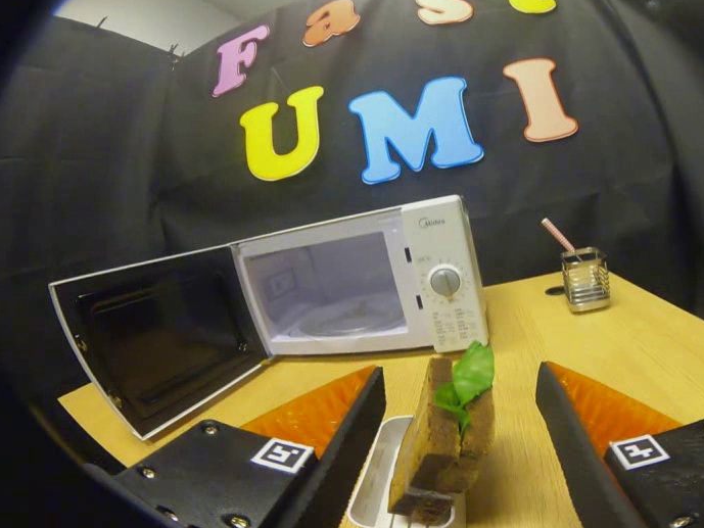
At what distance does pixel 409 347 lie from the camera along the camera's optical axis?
1.623 feet

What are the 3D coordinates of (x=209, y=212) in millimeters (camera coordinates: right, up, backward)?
(-524, 189, -1118)

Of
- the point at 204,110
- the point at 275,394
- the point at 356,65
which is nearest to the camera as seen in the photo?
the point at 275,394

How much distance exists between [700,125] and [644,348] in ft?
2.149

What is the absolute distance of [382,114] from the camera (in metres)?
0.843

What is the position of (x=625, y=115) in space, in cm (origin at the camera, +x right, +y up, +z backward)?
(66.3, 44.2, -55.5)

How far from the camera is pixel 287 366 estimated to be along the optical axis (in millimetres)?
576

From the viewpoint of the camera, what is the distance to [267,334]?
0.596 meters

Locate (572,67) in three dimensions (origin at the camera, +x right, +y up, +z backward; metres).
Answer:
(0.546, 0.621, -0.607)

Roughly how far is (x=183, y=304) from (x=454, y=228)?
1.344 feet

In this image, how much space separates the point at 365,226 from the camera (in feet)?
1.516

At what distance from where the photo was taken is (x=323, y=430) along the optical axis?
0.095 meters

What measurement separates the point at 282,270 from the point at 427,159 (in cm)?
48.5

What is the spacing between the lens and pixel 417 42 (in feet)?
2.539

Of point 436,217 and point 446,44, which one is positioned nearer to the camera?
point 436,217

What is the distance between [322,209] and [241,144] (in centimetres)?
41.9

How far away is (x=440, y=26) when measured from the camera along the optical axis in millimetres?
739

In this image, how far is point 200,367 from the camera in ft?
1.542

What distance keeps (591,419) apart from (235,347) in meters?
0.562

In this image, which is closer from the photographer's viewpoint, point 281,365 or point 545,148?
point 281,365

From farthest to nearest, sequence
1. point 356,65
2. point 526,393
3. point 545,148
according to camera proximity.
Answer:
point 356,65 > point 545,148 > point 526,393

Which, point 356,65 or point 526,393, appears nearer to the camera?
point 526,393

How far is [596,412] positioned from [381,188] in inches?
33.70
